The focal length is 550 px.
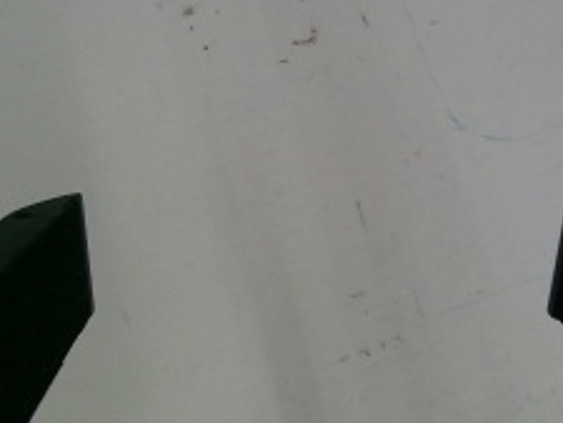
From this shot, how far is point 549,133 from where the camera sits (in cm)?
29.4

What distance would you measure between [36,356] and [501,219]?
10.00 inches

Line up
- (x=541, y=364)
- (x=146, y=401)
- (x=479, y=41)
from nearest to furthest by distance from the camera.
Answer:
(x=146, y=401), (x=541, y=364), (x=479, y=41)

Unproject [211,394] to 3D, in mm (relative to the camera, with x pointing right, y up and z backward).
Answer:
(-33, -85, -256)

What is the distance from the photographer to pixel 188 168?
27.0 cm

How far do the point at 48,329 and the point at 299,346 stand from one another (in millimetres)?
191

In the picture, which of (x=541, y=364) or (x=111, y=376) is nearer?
(x=111, y=376)

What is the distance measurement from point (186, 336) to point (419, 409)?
0.381 ft

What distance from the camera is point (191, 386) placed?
0.255m

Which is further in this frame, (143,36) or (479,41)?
(479,41)

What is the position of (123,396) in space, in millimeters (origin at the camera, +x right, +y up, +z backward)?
(-73, -85, -251)

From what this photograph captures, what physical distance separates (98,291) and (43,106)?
9.7 cm

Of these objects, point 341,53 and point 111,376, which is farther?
point 341,53

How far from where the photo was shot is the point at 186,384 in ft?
0.837

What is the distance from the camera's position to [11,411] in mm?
73

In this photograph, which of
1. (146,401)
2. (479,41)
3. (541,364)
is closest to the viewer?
(146,401)

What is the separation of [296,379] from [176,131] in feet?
0.441

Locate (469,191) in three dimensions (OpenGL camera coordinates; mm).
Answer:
(97, 11, -284)

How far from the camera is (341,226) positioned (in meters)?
0.274

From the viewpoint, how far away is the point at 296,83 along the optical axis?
283mm

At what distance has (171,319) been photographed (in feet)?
0.849

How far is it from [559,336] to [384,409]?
0.097 meters

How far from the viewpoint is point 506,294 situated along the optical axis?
0.278 m
